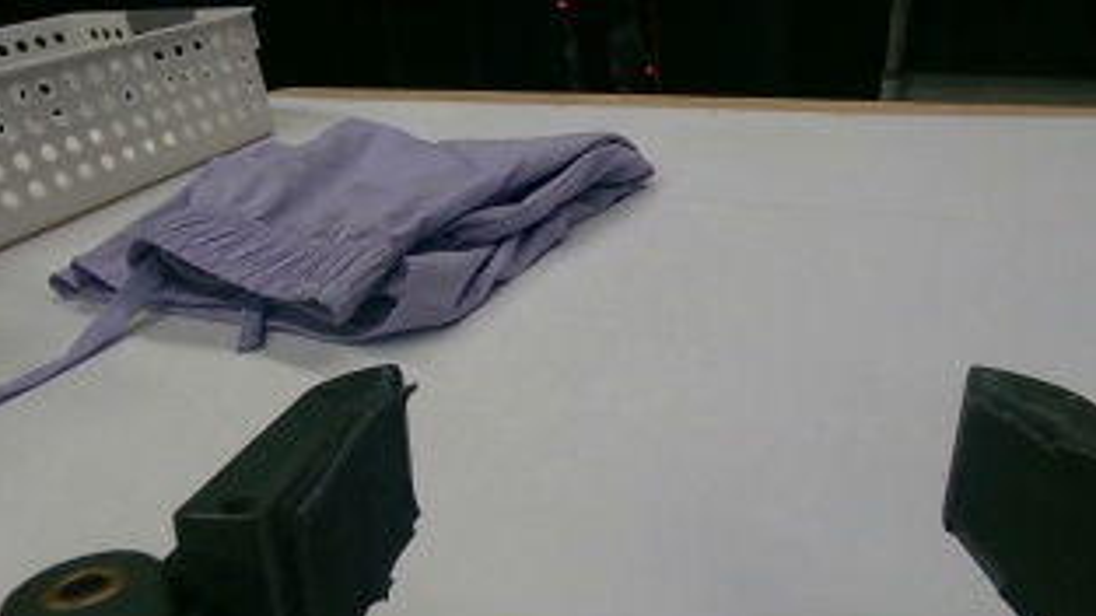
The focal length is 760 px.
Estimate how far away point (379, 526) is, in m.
0.09
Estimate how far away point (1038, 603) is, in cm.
8.3
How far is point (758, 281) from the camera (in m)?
0.30
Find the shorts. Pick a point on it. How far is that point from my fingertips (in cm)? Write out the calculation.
Where the fingertips would meet: pixel (678, 432), depth: about 11.2 cm
Shorts: pixel (376, 215), depth: about 31.2 cm
Forward = object depth - fingertip depth = 31.2 - 11.2 = 20.0 cm
Right of the fingertips: about -10.8 cm
Down from the fingertips: about -7.7 cm
Total distance = sqrt(forward^2 + right^2 + down^2) = sqrt(20.0^2 + (-10.8)^2 + (-7.7)^2) = 24.0 cm
